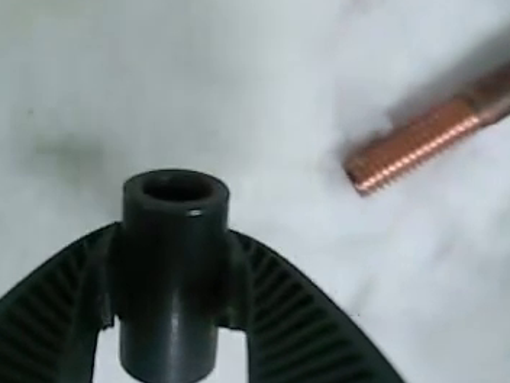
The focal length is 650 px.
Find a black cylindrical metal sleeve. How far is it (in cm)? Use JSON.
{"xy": [170, 254], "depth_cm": 11.7}
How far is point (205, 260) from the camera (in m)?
0.119
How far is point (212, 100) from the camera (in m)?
0.140
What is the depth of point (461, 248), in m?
0.151
